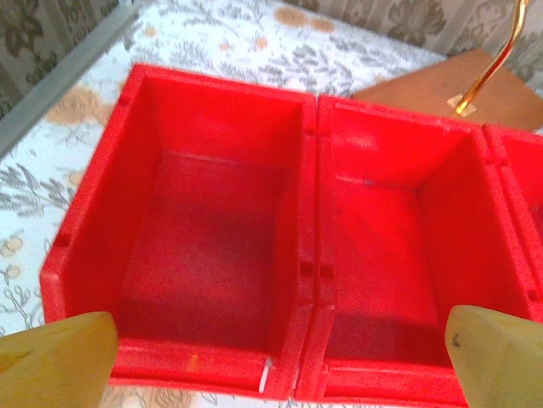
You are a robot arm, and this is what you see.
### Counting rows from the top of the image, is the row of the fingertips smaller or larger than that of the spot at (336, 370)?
Smaller

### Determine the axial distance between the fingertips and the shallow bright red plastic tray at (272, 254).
13.4 cm

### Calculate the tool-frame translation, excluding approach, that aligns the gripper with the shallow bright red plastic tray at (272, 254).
Left 0.4 cm, down 6.7 cm

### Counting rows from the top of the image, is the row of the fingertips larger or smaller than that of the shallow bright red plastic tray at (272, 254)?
Larger

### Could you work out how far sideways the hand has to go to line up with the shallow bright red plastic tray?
Left 0.4 cm

